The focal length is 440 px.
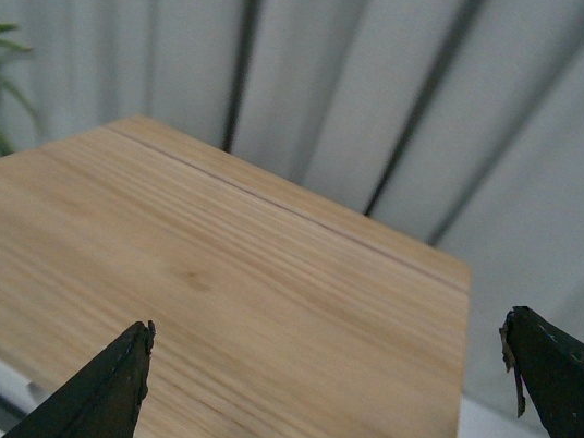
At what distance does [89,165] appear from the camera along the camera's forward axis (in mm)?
343

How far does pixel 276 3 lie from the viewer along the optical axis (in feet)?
1.183

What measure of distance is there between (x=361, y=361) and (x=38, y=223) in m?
0.216

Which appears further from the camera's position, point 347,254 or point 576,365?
point 347,254

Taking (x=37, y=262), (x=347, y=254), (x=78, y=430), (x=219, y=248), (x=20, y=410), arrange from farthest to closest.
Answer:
(x=347, y=254) > (x=219, y=248) > (x=37, y=262) > (x=20, y=410) > (x=78, y=430)

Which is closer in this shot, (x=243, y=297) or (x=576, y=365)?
(x=576, y=365)

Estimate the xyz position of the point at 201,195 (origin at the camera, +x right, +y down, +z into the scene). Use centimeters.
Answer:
(-7.4, -1.9, 34.9)

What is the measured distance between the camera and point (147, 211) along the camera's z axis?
0.311 meters

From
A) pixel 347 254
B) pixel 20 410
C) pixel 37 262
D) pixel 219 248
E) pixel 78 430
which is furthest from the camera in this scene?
pixel 347 254

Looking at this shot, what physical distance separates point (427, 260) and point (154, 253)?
218 mm

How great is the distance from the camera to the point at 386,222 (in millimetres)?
434

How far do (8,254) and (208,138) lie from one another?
0.264 metres

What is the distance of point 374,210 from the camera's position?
0.435 meters

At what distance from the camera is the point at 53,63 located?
0.505 metres

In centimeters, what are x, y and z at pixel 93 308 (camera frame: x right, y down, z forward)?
(-10.6, 4.8, 22.5)

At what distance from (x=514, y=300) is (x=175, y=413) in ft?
1.201

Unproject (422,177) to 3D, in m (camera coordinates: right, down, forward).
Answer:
(0.116, -0.038, 0.394)

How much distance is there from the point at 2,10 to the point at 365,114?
444mm

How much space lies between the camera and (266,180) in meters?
0.403

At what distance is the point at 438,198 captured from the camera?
0.401 metres

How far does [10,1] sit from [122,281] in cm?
43.0

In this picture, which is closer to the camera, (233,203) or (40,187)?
(40,187)

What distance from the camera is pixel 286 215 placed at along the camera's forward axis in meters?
0.359
